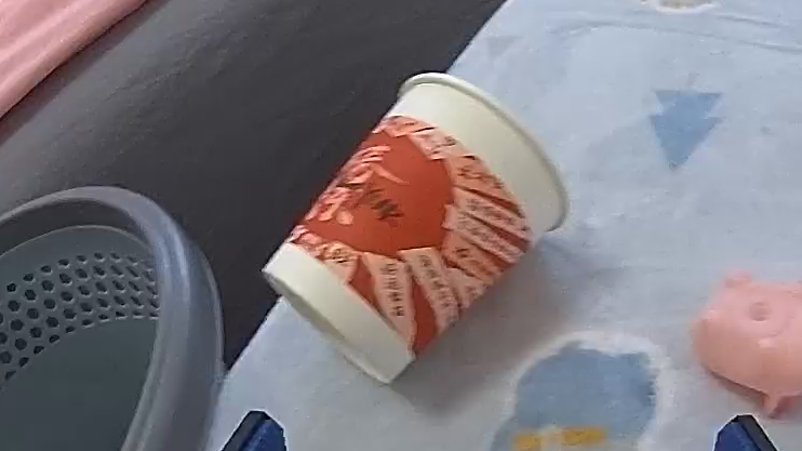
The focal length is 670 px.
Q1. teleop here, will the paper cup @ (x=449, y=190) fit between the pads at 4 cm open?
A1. no

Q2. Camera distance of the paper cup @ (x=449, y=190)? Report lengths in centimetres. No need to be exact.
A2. ~19 cm

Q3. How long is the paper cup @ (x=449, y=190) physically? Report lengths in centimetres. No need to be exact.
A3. ~8 cm

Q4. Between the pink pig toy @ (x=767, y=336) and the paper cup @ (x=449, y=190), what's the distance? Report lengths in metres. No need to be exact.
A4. ~0.10 m

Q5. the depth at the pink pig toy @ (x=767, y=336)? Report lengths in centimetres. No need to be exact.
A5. ~17 cm

